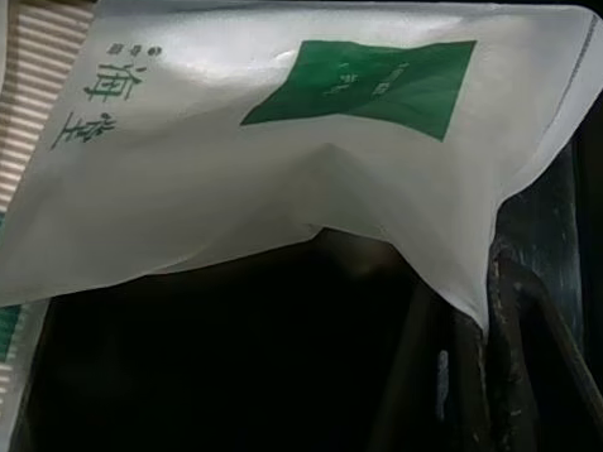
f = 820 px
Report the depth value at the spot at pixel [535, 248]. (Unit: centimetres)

17.6 centimetres

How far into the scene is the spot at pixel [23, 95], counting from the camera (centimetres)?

17.1 centimetres

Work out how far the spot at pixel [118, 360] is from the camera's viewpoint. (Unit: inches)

7.0 inches

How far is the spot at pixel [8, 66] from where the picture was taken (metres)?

0.171 metres

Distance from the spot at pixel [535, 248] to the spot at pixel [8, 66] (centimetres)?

11.2 centimetres

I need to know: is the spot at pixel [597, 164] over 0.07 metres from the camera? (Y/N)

Y

